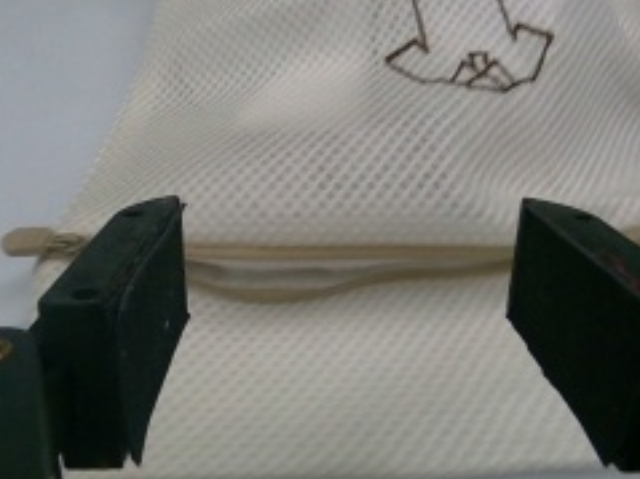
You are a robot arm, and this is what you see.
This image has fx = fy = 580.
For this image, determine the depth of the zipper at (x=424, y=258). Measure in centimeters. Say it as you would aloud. nineteen centimetres
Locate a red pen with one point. not found
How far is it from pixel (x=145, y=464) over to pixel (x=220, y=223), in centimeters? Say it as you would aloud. seven centimetres
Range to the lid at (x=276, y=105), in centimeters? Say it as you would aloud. not found
